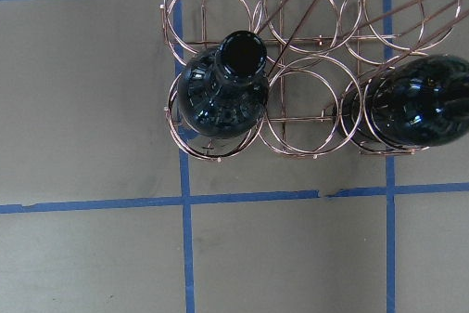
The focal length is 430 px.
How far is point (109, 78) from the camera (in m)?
0.484
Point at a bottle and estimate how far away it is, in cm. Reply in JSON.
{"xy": [231, 71], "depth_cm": 23.5}
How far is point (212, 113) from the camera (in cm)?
31.9
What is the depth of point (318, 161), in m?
0.495
